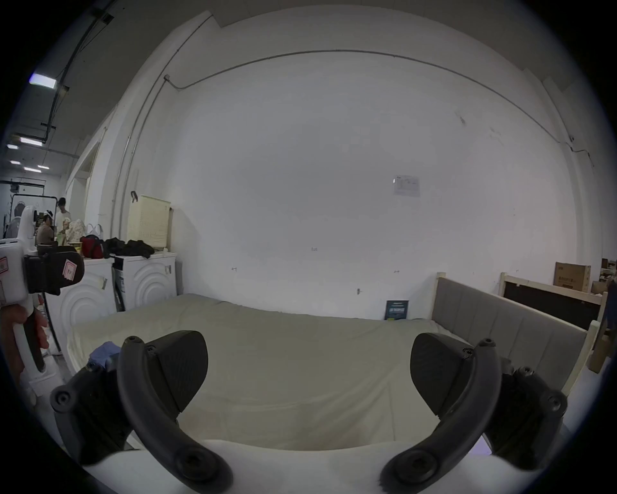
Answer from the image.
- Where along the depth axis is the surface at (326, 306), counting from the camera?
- The camera is 1.302 m from the surface at (326, 306).
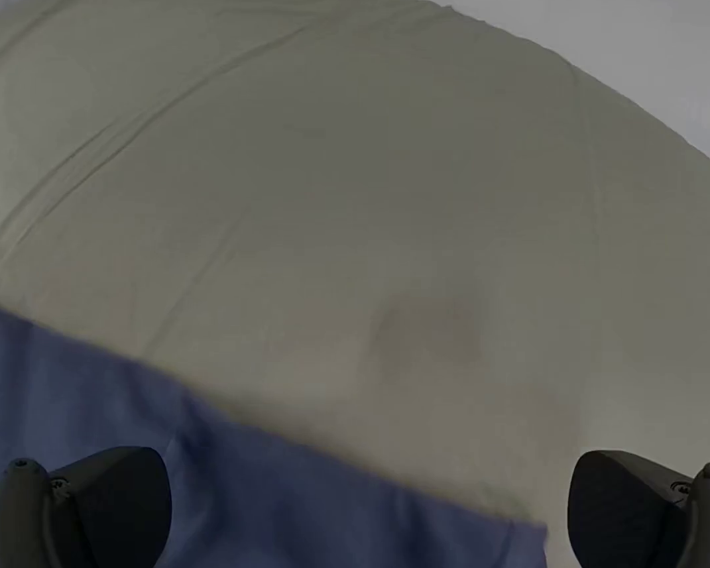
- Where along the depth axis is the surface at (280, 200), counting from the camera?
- The camera is 0.207 m from the surface at (280, 200).
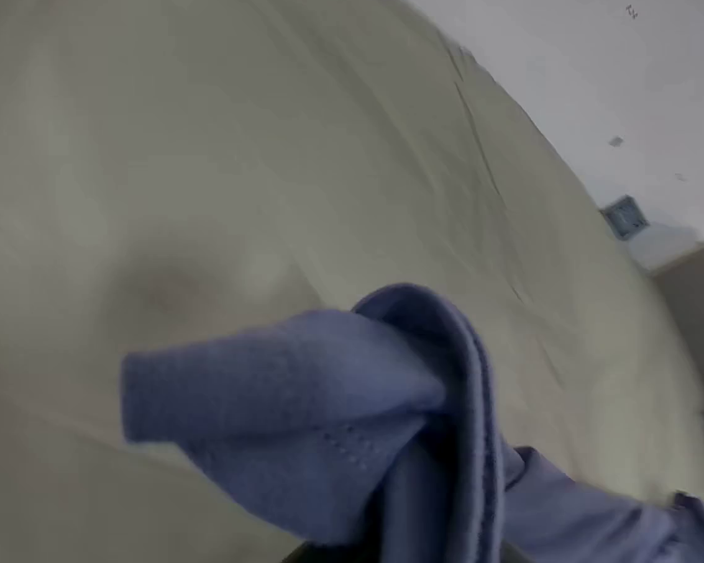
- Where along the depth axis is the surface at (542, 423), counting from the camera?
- The camera is 0.240 m from the surface at (542, 423).
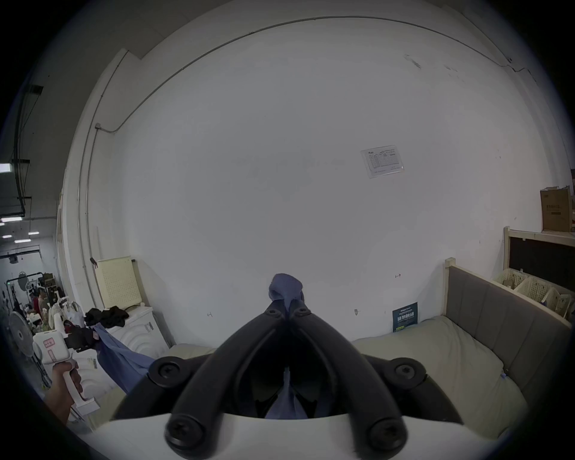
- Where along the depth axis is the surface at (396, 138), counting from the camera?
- The camera is 0.764 m from the surface at (396, 138).
